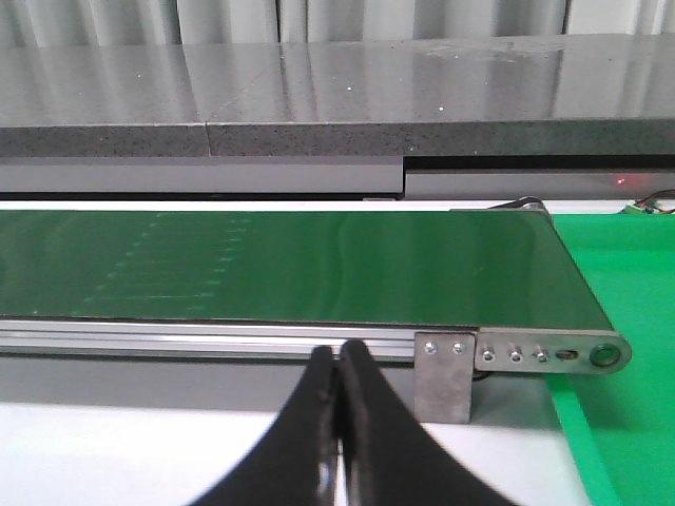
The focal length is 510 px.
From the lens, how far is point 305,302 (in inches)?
12.56

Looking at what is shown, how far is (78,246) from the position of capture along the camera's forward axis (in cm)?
39.7

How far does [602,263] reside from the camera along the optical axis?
458 millimetres

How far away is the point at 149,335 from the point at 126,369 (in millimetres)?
80

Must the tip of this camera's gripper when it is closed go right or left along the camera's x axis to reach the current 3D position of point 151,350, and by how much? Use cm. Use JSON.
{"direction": "left", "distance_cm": 11.8}

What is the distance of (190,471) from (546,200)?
0.460 meters

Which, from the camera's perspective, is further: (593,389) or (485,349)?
(593,389)

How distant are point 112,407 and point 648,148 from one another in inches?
21.34

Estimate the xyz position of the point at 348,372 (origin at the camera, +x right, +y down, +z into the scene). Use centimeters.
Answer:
(0.1, 2.5, 9.7)

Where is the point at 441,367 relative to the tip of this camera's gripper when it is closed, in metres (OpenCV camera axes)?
(0.057, 0.040, 0.180)

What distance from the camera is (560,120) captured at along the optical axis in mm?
530

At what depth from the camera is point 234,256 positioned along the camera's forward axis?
0.371 m

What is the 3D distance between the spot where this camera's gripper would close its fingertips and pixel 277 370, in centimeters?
26.2

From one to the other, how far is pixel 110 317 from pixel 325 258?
0.465 ft

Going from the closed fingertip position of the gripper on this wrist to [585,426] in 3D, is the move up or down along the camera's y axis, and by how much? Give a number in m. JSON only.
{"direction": "down", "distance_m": 0.063}

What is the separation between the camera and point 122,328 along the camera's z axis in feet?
1.034

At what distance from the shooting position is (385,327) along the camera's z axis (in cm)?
29.5

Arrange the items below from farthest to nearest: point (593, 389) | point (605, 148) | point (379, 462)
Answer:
point (605, 148), point (593, 389), point (379, 462)

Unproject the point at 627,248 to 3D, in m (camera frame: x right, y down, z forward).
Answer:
(0.258, 0.005, 0.471)

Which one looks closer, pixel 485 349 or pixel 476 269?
pixel 485 349

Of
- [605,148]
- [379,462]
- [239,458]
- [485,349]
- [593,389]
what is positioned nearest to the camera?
[379,462]

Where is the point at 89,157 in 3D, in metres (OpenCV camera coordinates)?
(-0.293, -0.098, 0.605)

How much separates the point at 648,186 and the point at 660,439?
1.147 ft

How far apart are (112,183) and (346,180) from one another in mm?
282

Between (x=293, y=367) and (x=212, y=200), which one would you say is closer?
(x=293, y=367)

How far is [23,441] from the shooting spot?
324mm

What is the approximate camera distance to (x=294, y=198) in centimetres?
61.5
